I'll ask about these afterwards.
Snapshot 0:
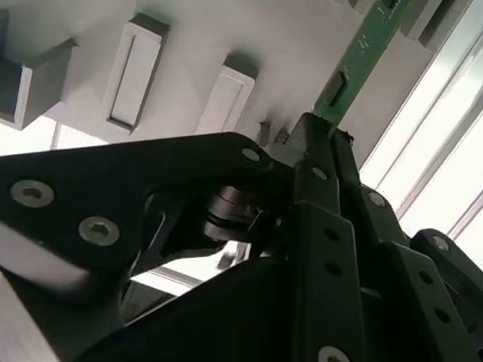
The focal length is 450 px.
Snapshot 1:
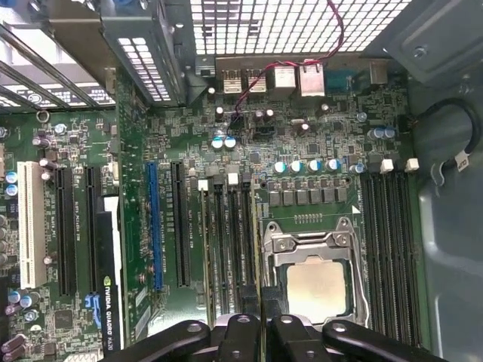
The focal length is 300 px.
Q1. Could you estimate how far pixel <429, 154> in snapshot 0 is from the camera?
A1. 246 mm.

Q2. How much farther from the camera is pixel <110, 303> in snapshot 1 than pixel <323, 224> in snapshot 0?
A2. 53 mm.

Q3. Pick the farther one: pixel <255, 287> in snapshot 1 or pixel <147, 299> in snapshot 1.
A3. Pixel <147, 299> in snapshot 1.

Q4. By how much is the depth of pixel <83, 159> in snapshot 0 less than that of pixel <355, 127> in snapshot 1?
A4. 146 mm.

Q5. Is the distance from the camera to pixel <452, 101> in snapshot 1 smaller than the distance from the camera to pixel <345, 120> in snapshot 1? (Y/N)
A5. Y.

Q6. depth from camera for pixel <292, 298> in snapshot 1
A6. 217 mm.

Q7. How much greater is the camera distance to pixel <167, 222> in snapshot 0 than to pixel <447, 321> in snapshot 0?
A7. 20 mm.

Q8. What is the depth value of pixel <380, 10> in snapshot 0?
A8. 153 mm.

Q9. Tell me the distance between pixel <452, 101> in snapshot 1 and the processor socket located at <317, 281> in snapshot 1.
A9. 150 mm.

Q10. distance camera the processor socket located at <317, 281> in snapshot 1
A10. 219 mm.

